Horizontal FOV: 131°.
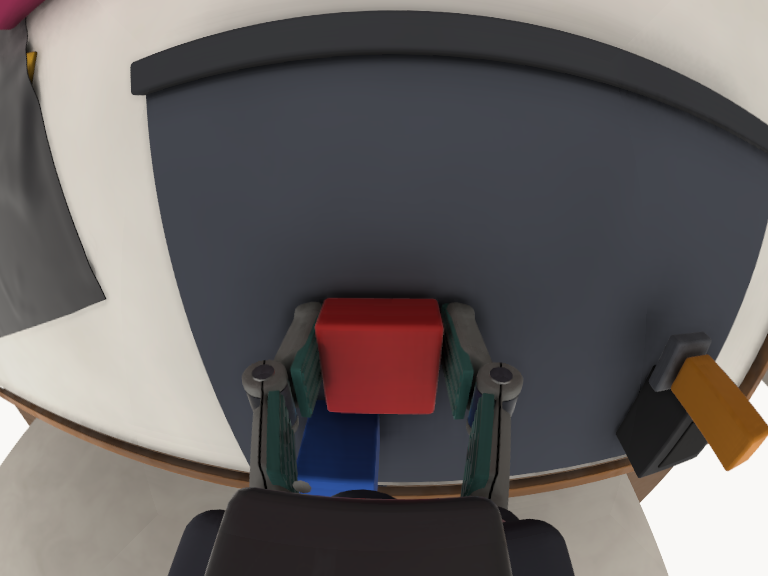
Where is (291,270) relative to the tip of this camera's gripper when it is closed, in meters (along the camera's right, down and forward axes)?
(-0.038, -0.030, 0.001)

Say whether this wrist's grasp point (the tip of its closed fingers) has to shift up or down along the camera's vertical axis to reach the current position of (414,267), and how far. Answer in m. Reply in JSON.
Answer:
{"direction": "up", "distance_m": 0.031}

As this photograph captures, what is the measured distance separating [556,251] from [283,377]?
11.6cm

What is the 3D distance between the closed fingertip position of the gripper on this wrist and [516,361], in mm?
70

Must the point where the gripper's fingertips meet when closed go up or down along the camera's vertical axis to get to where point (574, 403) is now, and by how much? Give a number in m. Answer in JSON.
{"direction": "down", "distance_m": 0.046}

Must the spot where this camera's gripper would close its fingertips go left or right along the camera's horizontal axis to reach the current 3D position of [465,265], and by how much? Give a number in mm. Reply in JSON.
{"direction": "right", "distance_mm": 33}

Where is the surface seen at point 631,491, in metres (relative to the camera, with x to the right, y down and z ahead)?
(1.504, 1.236, 1.372)

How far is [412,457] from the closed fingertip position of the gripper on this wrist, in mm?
104

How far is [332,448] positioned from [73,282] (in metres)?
0.248

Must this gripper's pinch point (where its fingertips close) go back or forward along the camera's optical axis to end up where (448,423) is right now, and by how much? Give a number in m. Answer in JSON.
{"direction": "forward", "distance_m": 0.042}

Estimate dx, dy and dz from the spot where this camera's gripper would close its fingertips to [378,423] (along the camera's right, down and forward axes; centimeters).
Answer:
(-0.3, 4.7, 2.8)

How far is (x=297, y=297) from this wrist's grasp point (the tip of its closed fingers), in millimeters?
42

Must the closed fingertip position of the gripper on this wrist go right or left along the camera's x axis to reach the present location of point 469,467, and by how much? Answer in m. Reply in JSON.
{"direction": "right", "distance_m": 0.022}

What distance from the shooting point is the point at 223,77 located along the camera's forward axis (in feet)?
0.326

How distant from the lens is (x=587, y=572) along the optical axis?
1.016 metres

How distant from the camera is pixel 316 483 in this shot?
0.126 metres

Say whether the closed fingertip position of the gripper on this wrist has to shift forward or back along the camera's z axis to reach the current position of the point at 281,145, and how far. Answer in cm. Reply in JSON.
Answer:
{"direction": "back", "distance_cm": 2.2}

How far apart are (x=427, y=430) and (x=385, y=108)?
164 mm

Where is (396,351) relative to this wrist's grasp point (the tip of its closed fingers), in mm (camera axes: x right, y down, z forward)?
(5, 0, -15)

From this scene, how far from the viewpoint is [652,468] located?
0.143 metres
